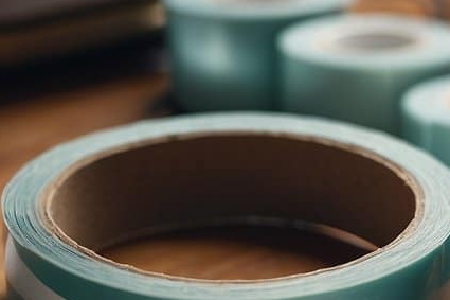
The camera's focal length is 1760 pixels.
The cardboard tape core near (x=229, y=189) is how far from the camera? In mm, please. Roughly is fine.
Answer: 703 mm
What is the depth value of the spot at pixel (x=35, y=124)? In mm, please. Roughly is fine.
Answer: 787 mm
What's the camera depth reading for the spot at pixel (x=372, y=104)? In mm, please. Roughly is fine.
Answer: 758 mm
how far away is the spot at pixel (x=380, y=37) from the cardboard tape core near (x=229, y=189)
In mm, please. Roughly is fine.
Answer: 141 mm
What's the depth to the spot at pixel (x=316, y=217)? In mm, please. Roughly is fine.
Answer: 708 mm
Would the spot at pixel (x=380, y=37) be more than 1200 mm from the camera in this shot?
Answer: no
